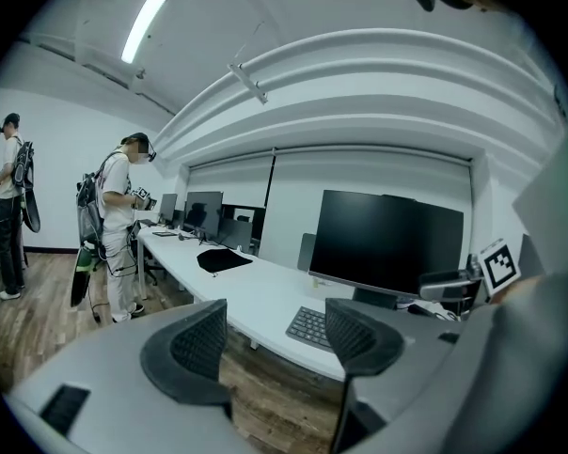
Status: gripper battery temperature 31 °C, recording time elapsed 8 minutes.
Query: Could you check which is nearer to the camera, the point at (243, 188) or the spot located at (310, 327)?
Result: The spot located at (310, 327)
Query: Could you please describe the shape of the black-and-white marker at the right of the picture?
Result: It is square.
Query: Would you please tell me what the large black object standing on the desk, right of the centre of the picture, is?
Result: It is a computer monitor.
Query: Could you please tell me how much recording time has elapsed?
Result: 8 minutes
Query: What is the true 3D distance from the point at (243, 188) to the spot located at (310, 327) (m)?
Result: 1.506 meters
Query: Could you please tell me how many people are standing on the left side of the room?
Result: There are two people standing on the left side.
